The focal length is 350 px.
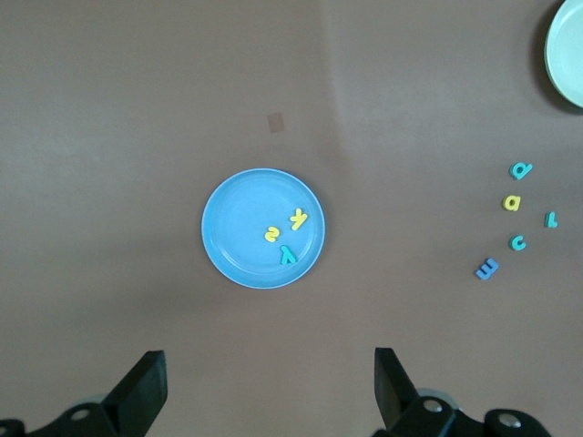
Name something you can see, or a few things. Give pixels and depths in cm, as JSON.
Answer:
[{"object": "blue plate", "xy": [237, 223], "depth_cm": 58.6}]

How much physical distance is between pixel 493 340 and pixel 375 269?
0.259m

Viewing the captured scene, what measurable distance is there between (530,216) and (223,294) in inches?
21.53

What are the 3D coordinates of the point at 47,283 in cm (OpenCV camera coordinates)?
(-42.1, 10.4, 59.8)

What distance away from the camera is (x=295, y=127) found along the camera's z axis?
0.571 metres

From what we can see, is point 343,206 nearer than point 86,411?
No

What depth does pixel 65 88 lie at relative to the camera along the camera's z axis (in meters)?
0.551

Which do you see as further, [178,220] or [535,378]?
[535,378]

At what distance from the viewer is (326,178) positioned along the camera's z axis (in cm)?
58.5

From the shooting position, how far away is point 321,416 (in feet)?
2.133

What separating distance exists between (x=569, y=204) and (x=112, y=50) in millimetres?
796

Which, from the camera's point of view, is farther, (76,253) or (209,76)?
(76,253)

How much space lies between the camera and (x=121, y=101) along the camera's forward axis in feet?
1.825

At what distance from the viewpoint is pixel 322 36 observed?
55.0cm

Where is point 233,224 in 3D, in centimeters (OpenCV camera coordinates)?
(-10.1, 0.3, 58.6)

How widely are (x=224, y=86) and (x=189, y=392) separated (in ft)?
1.761

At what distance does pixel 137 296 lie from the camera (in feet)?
1.987

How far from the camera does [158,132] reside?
56.5 cm
